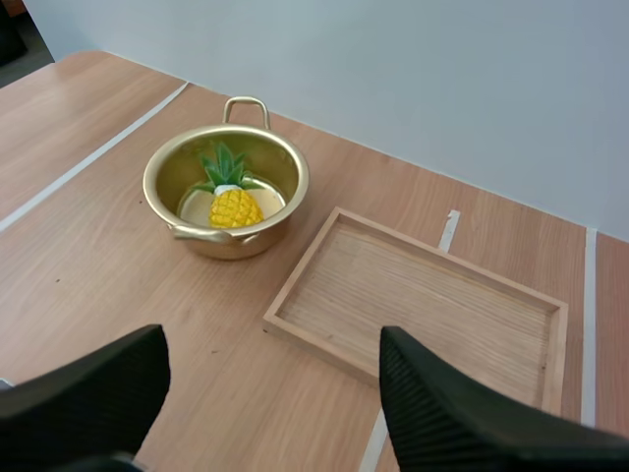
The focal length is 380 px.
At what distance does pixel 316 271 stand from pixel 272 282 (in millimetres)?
47

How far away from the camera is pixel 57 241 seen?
0.406 metres

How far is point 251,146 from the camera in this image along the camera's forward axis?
0.446 meters

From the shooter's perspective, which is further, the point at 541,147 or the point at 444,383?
the point at 541,147

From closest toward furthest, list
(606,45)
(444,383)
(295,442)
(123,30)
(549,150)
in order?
(444,383) < (295,442) < (606,45) < (549,150) < (123,30)

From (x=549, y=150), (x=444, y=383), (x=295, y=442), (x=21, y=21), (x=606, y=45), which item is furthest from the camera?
(x=21, y=21)

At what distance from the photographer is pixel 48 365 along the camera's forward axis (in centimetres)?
32.8

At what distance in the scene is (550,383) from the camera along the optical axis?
333 mm

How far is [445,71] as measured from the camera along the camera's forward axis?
42.2 cm

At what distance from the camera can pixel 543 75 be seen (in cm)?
38.3

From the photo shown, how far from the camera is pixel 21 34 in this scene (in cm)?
201.3

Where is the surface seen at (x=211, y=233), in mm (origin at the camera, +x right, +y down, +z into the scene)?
(-87, -5, 314)

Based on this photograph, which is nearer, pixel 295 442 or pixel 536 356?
pixel 295 442

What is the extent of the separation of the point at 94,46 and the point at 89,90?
0.135 meters

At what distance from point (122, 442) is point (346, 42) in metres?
0.465

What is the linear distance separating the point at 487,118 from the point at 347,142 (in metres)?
0.188

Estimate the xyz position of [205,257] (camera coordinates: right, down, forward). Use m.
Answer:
(-0.119, 0.019, 0.408)

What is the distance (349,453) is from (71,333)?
0.269m

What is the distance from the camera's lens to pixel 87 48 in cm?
65.9

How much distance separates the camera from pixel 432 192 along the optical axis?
496 mm

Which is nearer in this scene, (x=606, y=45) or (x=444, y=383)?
(x=444, y=383)

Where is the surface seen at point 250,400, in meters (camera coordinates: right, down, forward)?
(-0.057, 0.137, 0.324)

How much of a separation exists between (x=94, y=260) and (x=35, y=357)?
4.16 inches
